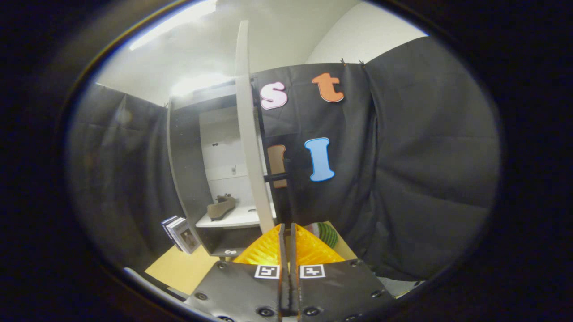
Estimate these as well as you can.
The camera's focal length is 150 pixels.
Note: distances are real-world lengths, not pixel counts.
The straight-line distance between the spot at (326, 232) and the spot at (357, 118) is 30.0 inches.
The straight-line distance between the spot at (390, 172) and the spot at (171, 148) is 42.8 inches.
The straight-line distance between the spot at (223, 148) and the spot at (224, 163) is 3.3 inches.
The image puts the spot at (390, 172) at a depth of 28.9 inches.
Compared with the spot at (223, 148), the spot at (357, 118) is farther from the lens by 5.0 inches.
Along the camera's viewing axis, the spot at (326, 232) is 24.4 inches out.
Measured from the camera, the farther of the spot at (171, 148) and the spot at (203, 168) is the spot at (203, 168).
